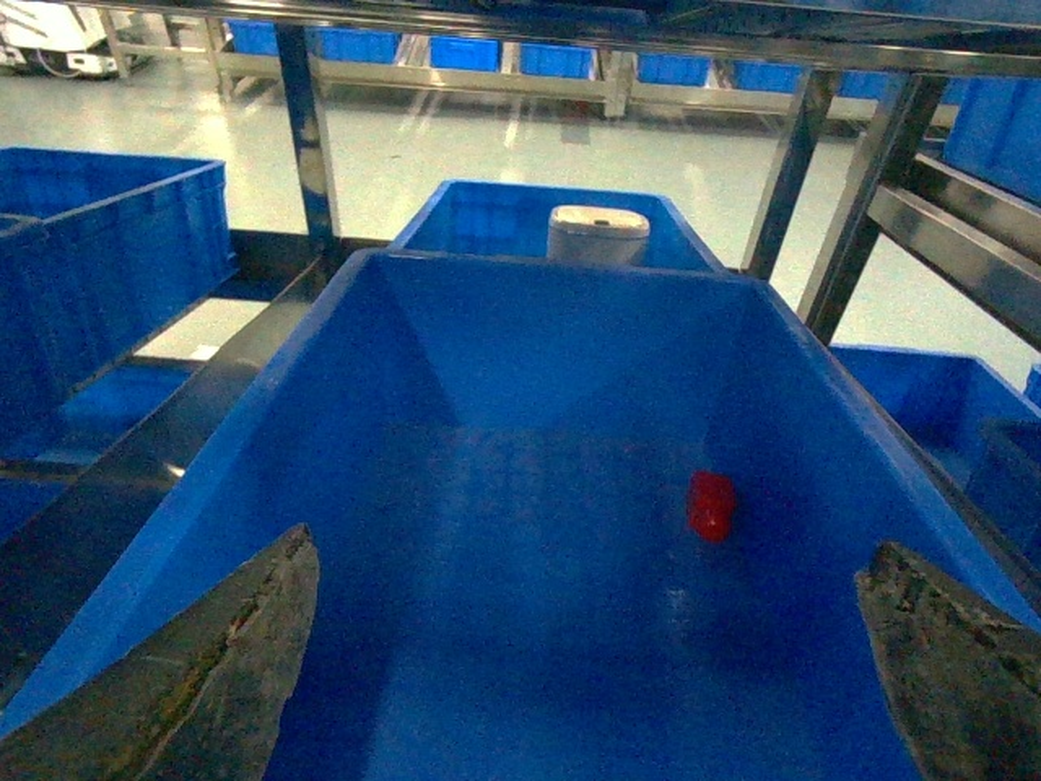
Tell me if the red block would slide into a 20 mm opening without touching the sides.
Options: No | Yes
No
Please estimate the real-world length of the red block, taking its longest visible dimension.
Options: 59 mm | 35 mm
59 mm
Can you tell how far the white roll is from the camera?
Options: 829 mm | 1357 mm | 3632 mm | 2220 mm
829 mm
Find the distance between the red block and the camera.
Options: 521 mm | 129 mm | 260 mm | 64 mm
521 mm
